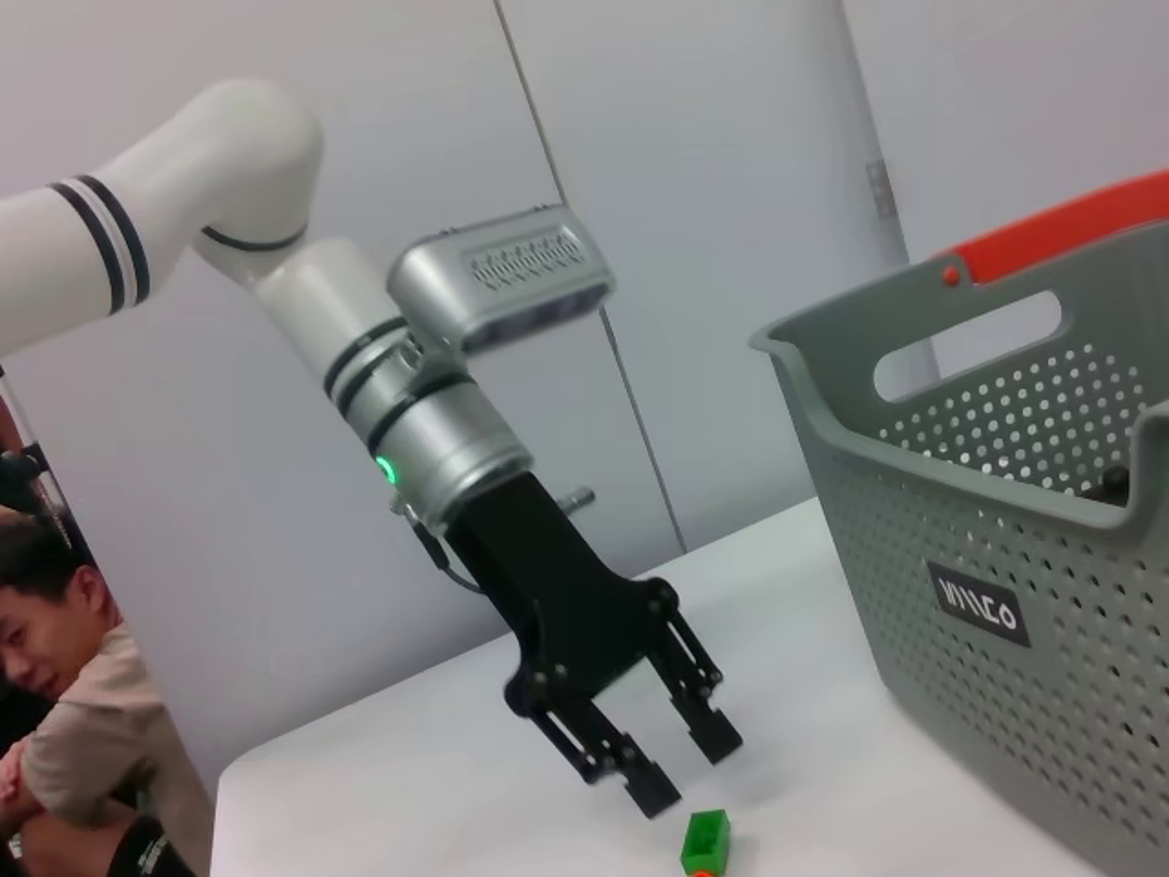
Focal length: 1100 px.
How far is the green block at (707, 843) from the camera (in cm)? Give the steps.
Actual size: about 2.0 cm
Edge pixels: (684, 843), (729, 843)
Apparent size = 729 - 684 = 45 px
Depth = focal length * actual size / apparent size = 1100 * 2.0 / 45 = 48.9 cm
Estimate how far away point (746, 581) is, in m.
0.771
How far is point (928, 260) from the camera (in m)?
0.577
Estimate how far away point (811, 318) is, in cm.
55.6
